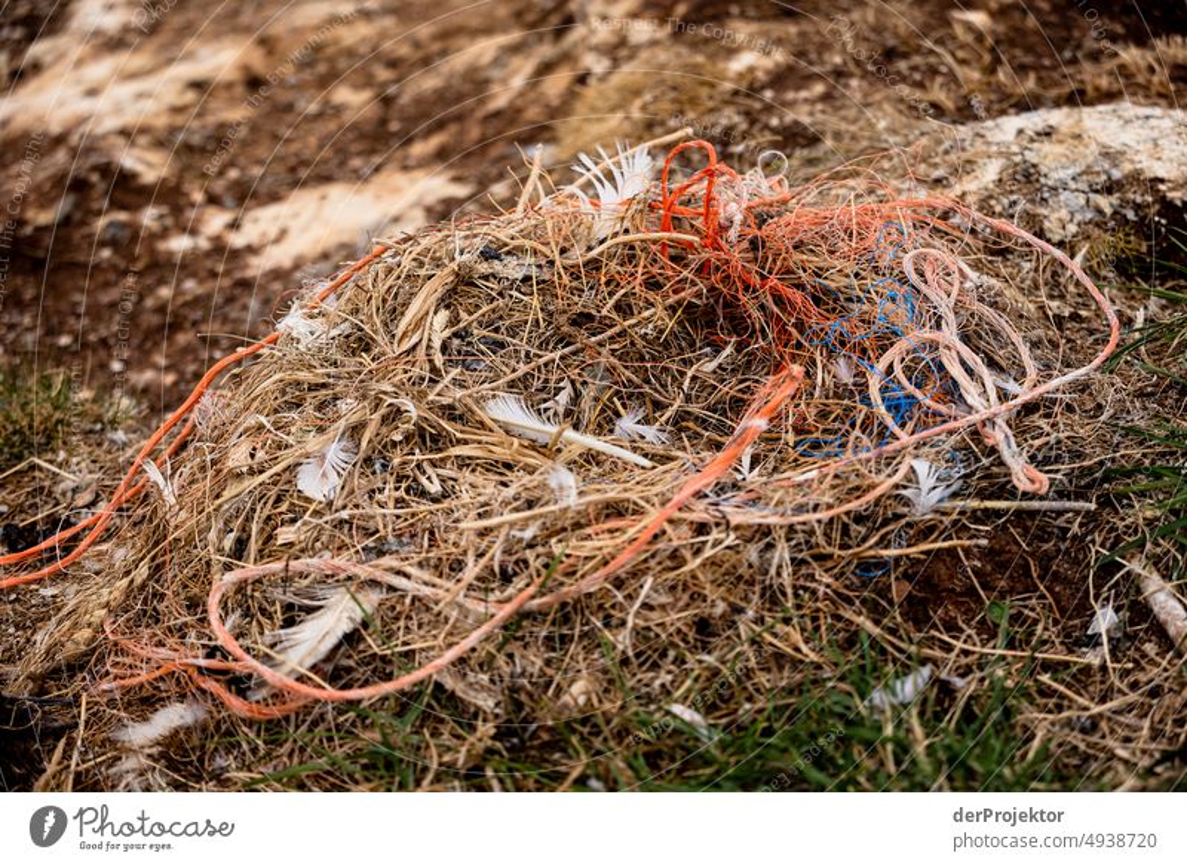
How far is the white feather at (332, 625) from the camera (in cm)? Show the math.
Endpoints: (274, 667), (374, 589)
True span ~ 28.7 cm
Span in pixels = sqrt((374 - 274)**2 + (667 - 589)**2) = 127 px
Focal length ~ 940 px
Distance from the camera = focal length * true span / span in pixels = 940 * 28.7 / 127 = 212.4 cm
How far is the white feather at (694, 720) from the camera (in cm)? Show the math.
Endpoints: (672, 703), (715, 739)
True span ~ 11.6 cm
Span in pixels = sqrt((715 - 672)**2 + (739 - 703)**2) = 56 px
Distance from the camera = focal length * true span / span in pixels = 940 * 11.6 / 56 = 194.7 cm
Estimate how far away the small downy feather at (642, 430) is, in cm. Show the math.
Endpoints: (613, 427), (668, 437)
True span ~ 14.4 cm
Span in pixels = sqrt((668 - 613)**2 + (437 - 427)**2) = 56 px
Distance from the camera = focal length * true span / span in pixels = 940 * 14.4 / 56 = 241.7 cm
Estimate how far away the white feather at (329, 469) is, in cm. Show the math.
Endpoints: (342, 436), (309, 498)
True span ~ 17.4 cm
Span in pixels = sqrt((342 - 309)**2 + (498 - 436)**2) = 70 px
Distance from the camera = focal length * true span / span in pixels = 940 * 17.4 / 70 = 233.7 cm
